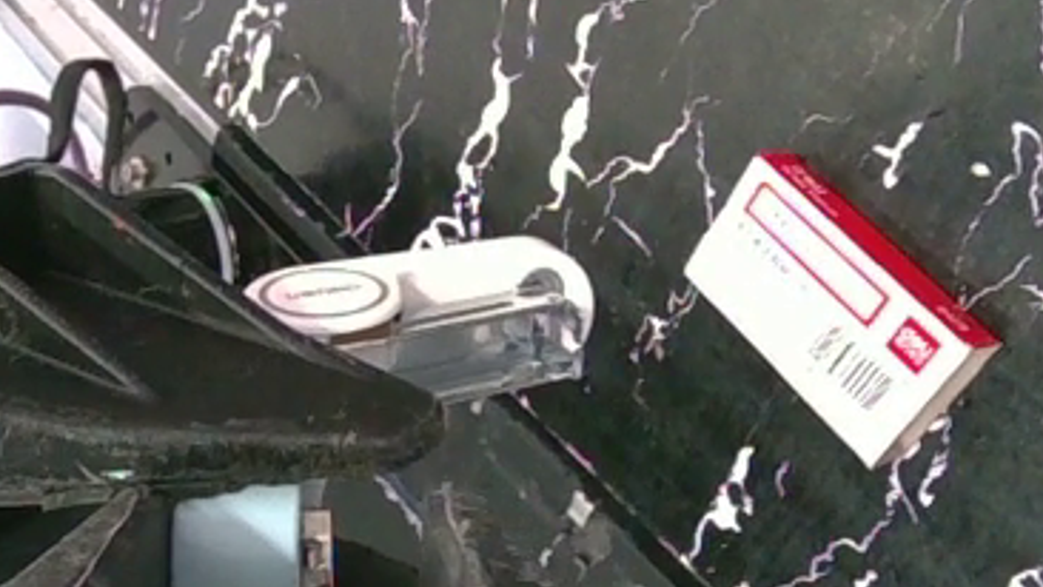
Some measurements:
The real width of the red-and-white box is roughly 38 millimeters.
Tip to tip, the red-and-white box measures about 69 millimeters.
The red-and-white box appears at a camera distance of 281 millimeters.
